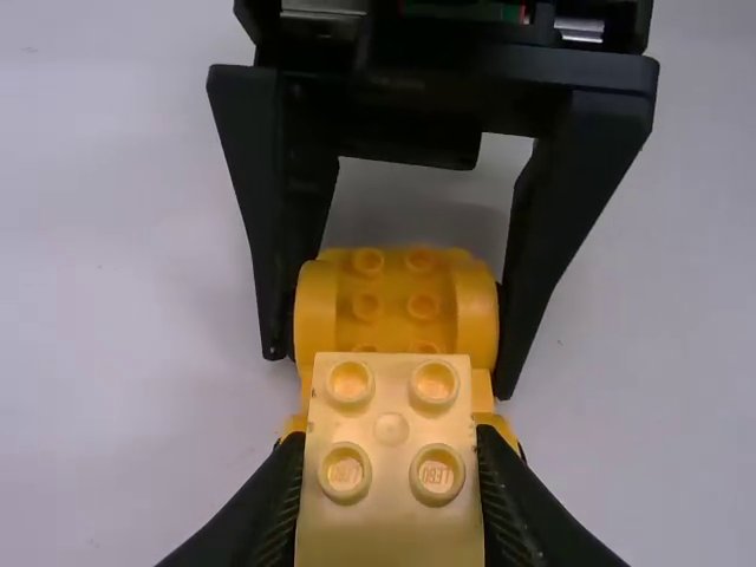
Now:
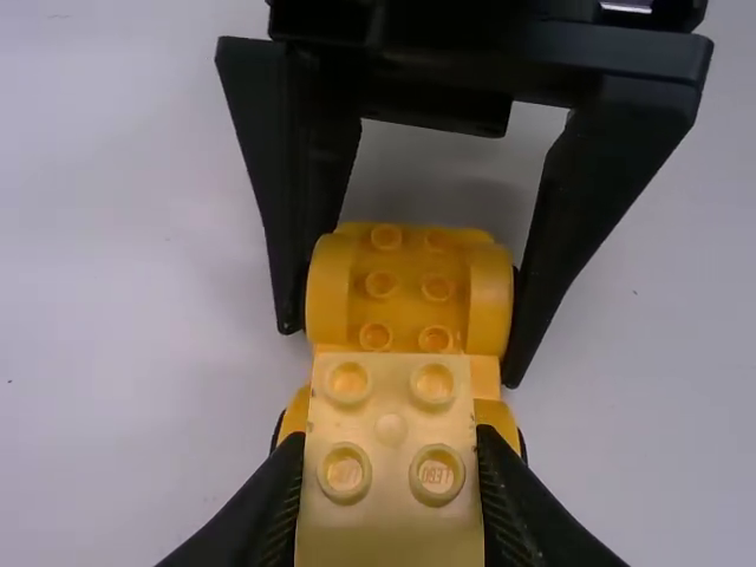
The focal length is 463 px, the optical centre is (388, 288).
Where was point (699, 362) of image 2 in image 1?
[609, 410]
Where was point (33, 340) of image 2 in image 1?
out of view
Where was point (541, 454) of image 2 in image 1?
hidden
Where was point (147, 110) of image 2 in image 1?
[92, 138]
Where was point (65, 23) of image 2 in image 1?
[27, 52]
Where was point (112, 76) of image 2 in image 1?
[64, 104]
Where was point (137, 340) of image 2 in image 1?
[39, 363]
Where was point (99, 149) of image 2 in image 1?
[37, 172]
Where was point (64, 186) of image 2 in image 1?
out of view
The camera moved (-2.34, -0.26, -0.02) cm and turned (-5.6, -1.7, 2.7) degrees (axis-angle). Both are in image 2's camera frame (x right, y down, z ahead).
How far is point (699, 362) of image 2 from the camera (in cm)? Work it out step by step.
Same point in image 1: (609, 410)
Lens distortion: small
Corrected for the turn = (609, 410) rotated by (5.6, 1.7, -2.7) degrees = (626, 353)
Shift in x = 626 − 699 = -73 px
Pixels from centre = 626 − 388 = 238 px
Depth = (focal length × move right − pixels from centre × move ahead) ÷ shift = (463 × (-2.34) − 238 × (-0.02)) ÷ (-73) = (-1083.42 − (-4.76)) ÷ (-73) = -1078.66 ÷ (-73) = 14.8 cm
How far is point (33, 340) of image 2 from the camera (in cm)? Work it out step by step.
Same point in image 1: out of view, so can't triangulate
Estimated depth ≈ 15.3 cm
